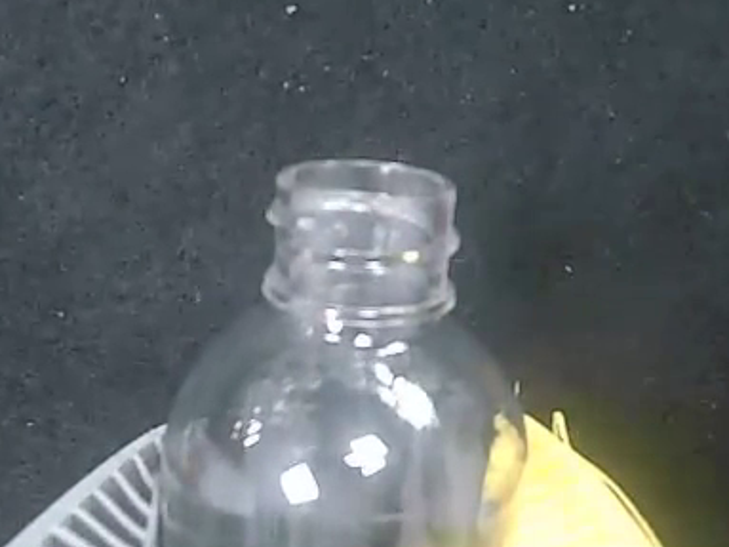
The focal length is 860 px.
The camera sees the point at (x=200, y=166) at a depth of 6 inches.
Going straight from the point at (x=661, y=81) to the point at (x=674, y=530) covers 3 inches.
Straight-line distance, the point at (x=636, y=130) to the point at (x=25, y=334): 4 inches.
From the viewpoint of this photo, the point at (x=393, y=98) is 6 inches away.
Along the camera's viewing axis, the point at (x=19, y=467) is 6 inches out.
